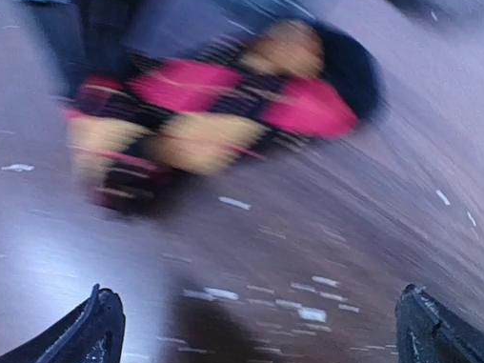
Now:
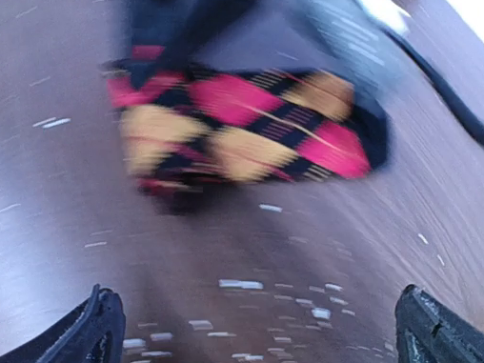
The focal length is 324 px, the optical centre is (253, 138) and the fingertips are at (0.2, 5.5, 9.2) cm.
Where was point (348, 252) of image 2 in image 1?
[341, 237]
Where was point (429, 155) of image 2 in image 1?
[434, 88]
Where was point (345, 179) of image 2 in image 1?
[327, 141]
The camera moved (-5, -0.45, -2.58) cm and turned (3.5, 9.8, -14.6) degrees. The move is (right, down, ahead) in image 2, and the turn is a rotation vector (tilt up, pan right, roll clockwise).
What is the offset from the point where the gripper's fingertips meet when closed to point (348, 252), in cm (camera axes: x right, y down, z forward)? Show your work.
In image 1: (341, 237)
Lens distortion: noticeable, but triangulation still works here
With the camera's turn undone = (341, 237) rotated by (-3.5, -9.8, 14.6) degrees = (256, 268)
Parallax in x = 256 − 348 = -92 px
Pixels from centre = 256 − 253 = 3 px
Depth = (focal length × move right − pixels from centre × move ahead) ÷ parallax = (324 × (-5) − 3 × (-2.58)) ÷ (-92) = (-1620 − (-7.74)) ÷ (-92) = -1612.26 ÷ (-92) = 17.5 cm
Right of the camera ≈ 5.5 cm
Down from the camera ≈ 6.6 cm
Offset = (right, down, depth) − fingertips = (5.5, 6.6, 17.5) − (0.2, 5.5, 9.2) = (5.3, 1.1, 8.3) cm
Between the fingers? no
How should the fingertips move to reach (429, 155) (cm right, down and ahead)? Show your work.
In image 1: (434, 88)
Lens distortion: noticeable, but triangulation still works here
With the camera's turn undone = (434, 88) rotated by (-3.5, -9.8, 14.6) degrees = (371, 148)
Parallax in x = 371 − 429 = -58 px
Pixels from centre = 371 − 253 = 118 px
Depth = (focal length × move right − pixels from centre × move ahead) ÷ parallax = (324 × (-5) − 118 × (-2.58)) ÷ (-58) = (-1620 − (-304.44)) ÷ (-58) = -1315.56 ÷ (-58) = 22.7 cm
Right of the camera ≈ 13.7 cm
Down from the camera ≈ 1.4 cm
Offset = (right, down, depth) − fingertips = (13.7, 1.4, 22.7) − (0.2, 5.5, 9.2) = (13.5, -4.1, 13.5) cm
Between the fingers? no
